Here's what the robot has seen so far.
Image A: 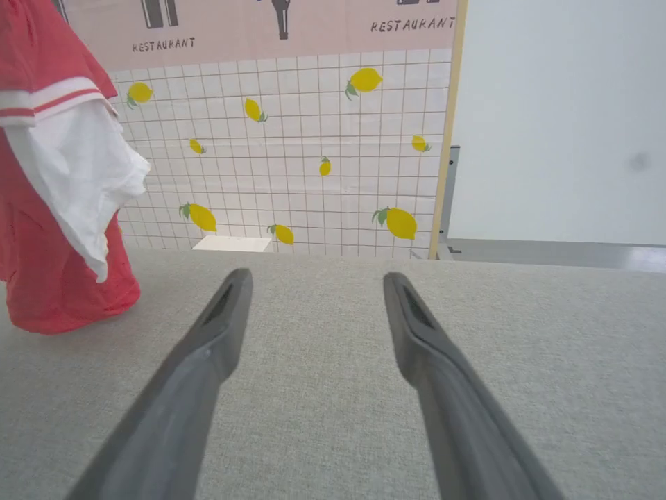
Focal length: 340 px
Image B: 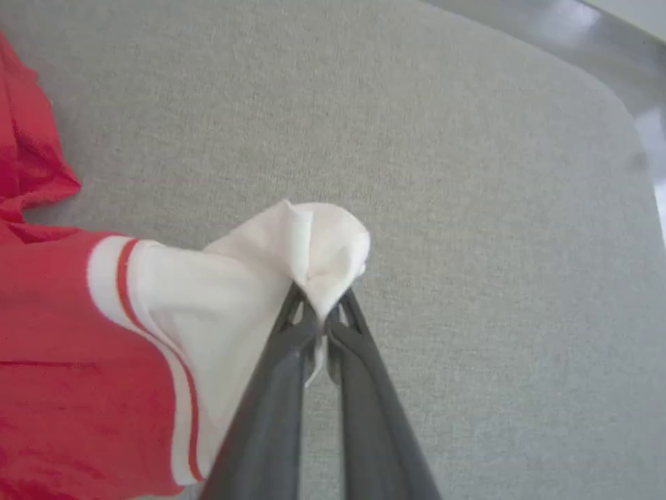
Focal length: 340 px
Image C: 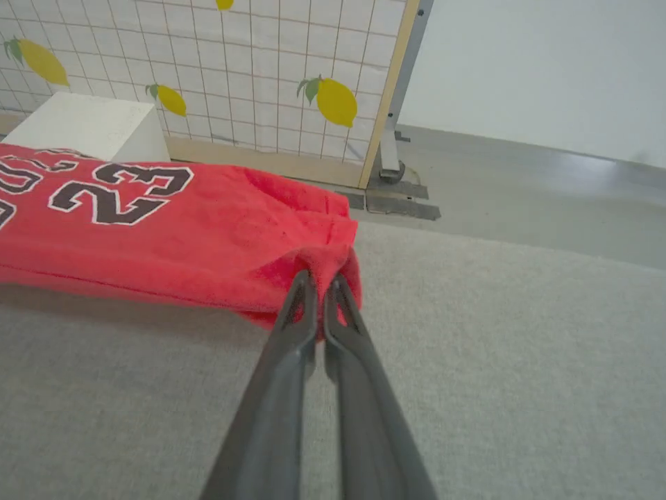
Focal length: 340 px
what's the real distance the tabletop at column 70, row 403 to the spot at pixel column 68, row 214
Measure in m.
0.126
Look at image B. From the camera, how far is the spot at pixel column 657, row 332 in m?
0.301
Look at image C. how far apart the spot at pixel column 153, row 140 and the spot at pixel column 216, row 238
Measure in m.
0.626
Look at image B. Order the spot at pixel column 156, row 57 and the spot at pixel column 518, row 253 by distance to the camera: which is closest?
spot at pixel column 156, row 57
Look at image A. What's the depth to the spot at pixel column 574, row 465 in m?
0.210
